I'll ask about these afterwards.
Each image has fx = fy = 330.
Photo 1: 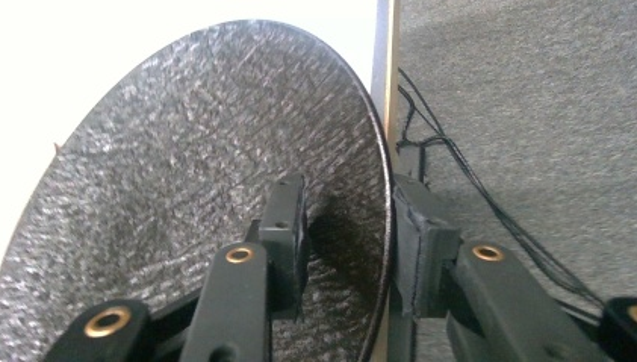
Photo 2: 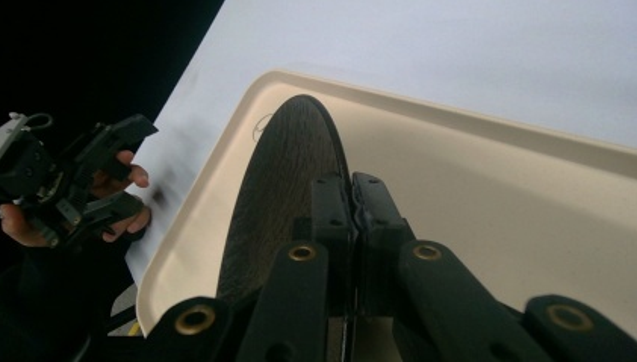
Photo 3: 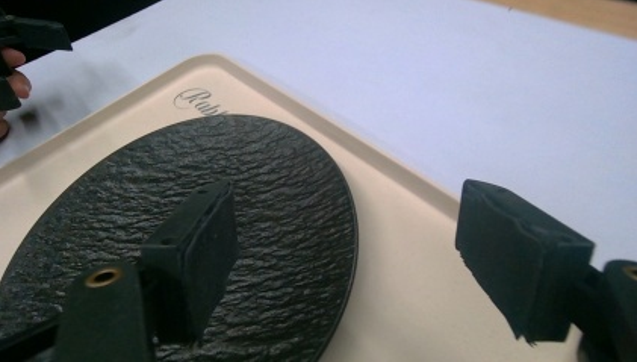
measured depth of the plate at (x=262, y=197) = 21.2 cm
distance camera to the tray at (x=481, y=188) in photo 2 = 17.0 cm
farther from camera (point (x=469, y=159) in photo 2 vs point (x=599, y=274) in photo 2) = point (x=469, y=159) in photo 2
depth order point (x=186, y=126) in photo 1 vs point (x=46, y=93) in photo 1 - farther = point (x=46, y=93) in photo 1
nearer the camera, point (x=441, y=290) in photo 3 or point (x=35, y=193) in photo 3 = point (x=441, y=290) in photo 3
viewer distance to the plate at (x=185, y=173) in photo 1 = 14.6 cm
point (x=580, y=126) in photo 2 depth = 15.5 cm
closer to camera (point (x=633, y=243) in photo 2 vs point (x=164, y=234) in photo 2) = point (x=633, y=243) in photo 2
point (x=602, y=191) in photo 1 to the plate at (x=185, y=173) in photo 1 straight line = 76.6 cm
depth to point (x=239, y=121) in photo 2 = 32.6 cm
